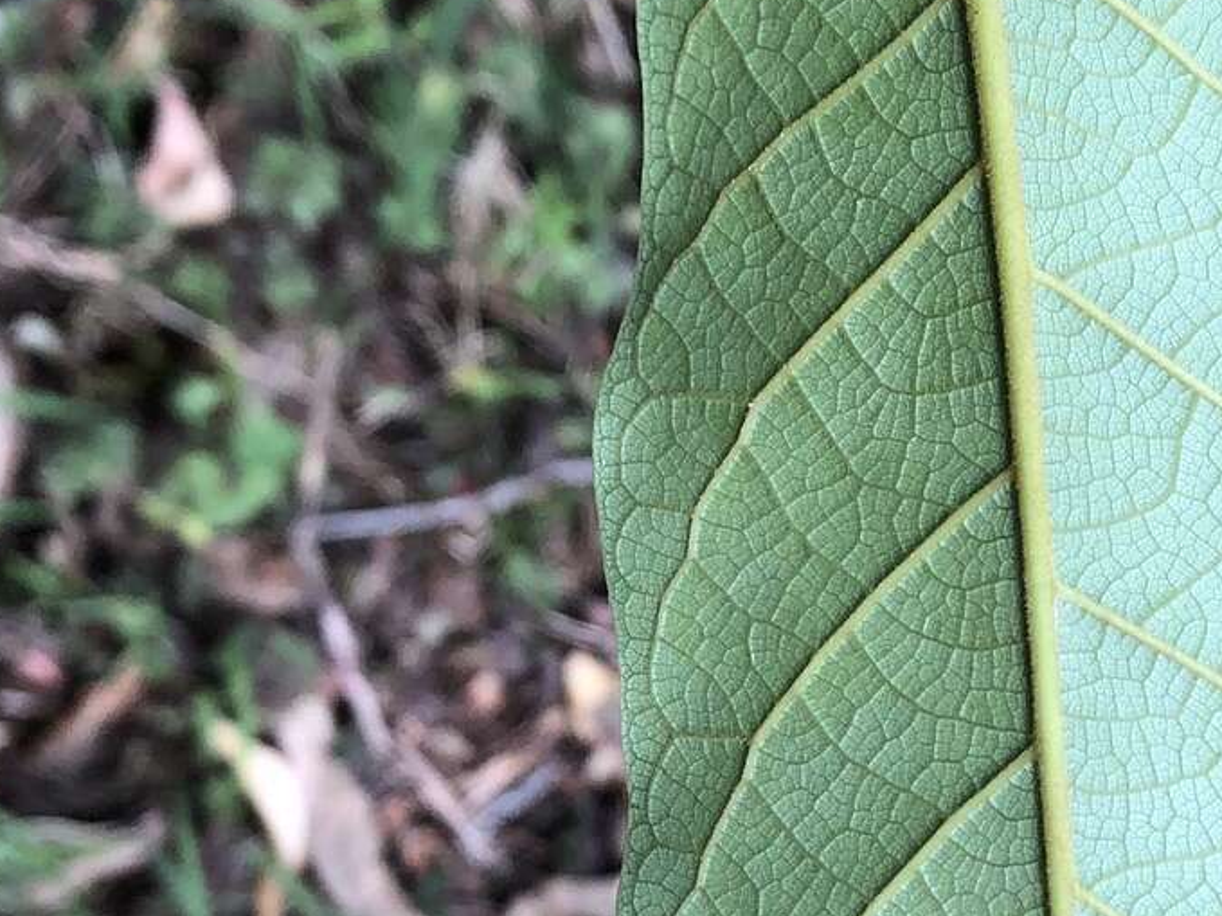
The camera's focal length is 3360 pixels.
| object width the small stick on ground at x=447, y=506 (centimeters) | 0.6 |
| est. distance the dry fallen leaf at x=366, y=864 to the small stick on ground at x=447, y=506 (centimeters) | 8.6 |
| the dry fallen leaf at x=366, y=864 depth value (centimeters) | 77.9 |
